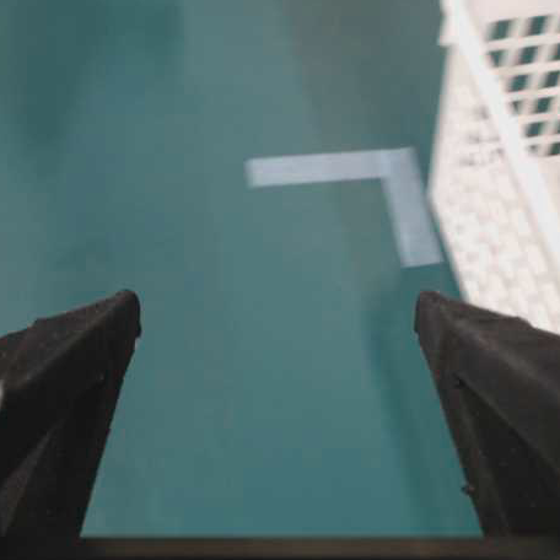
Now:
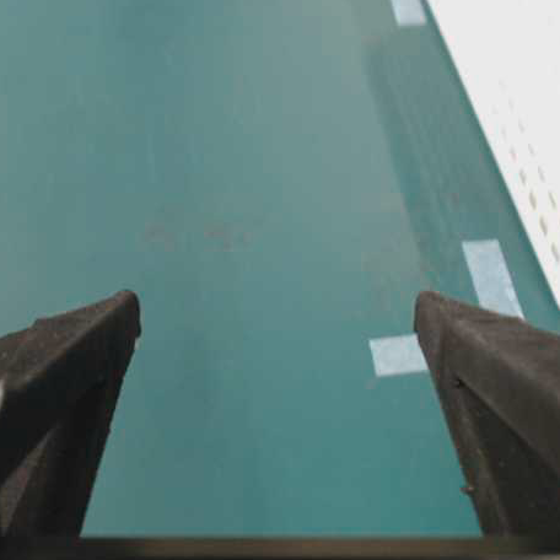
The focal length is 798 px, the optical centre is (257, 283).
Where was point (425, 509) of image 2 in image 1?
out of view
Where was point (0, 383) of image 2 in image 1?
on the gripper
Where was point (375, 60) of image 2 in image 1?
[377, 332]
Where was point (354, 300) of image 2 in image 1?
out of view
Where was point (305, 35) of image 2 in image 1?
[289, 292]
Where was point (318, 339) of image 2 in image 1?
out of view
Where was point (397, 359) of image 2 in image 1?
out of view
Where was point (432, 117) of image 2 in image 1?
hidden
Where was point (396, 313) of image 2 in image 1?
out of view
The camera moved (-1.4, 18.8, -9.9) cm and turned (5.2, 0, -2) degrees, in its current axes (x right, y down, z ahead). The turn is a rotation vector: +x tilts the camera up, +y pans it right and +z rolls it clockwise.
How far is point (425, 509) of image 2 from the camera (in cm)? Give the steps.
Same point in image 1: out of view, so can't triangulate
Depth ≈ 30.7 cm
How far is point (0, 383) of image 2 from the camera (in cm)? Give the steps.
Same point in image 1: it moves with the camera, so can't triangulate
Depth ≈ 9.9 cm
